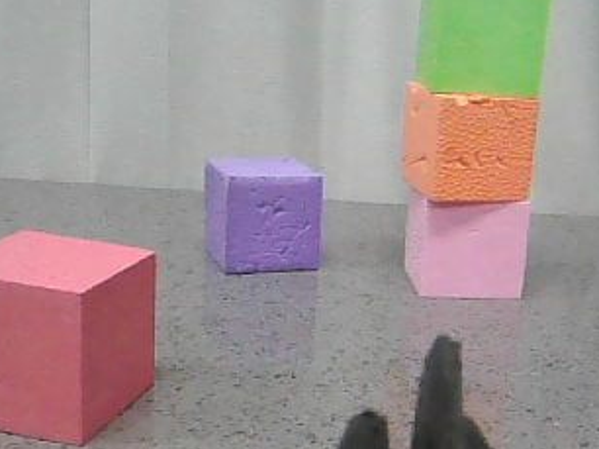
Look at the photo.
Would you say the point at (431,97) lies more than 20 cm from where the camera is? Yes.
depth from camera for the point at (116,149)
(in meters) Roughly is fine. 0.80 m.
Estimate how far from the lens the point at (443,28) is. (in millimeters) 517 mm.
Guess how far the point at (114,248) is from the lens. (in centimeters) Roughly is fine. 41 cm.
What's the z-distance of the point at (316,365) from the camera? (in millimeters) 451 mm.
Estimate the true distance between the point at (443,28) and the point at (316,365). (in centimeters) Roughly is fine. 20 cm.
